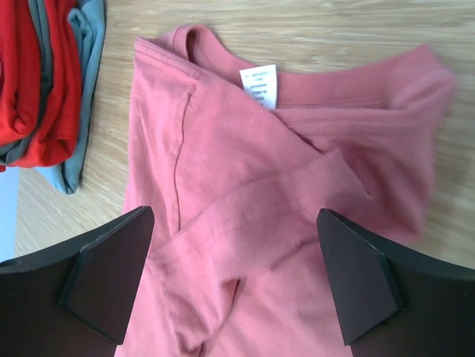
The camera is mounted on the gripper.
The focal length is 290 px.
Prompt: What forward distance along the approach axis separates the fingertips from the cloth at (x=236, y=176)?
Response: Approx. 4.2cm

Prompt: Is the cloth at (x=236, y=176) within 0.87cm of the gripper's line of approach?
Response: No

